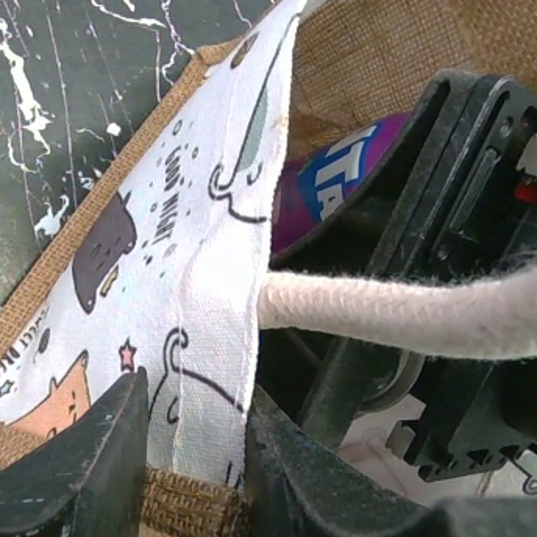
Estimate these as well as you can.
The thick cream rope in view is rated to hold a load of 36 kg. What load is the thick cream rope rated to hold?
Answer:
36 kg
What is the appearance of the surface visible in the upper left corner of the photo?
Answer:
It is a dark grey-green surface with white, irregular streaks resembling marble.
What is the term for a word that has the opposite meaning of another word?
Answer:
A word with the opposite meaning of another is called an antonym.
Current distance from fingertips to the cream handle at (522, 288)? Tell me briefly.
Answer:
Something like 8.5 cm.
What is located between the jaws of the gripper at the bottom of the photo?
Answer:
The edge of a printed fabric bag
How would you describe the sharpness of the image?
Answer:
Somewhat soft and slightly grainy
